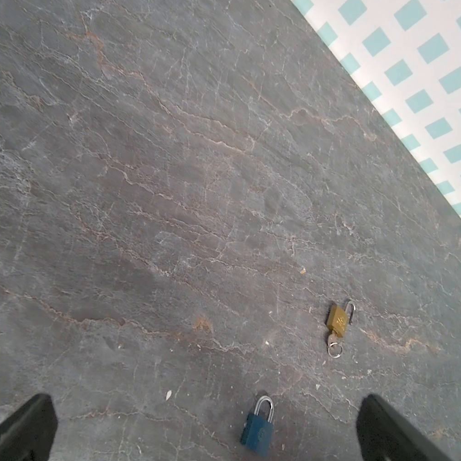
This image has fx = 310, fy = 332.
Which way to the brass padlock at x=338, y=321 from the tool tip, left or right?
The answer is right.
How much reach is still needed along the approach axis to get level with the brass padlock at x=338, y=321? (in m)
The brass padlock at x=338, y=321: 0.202 m.
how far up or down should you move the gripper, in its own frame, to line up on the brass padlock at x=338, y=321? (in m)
It's 0.141 m down in the gripper's frame.
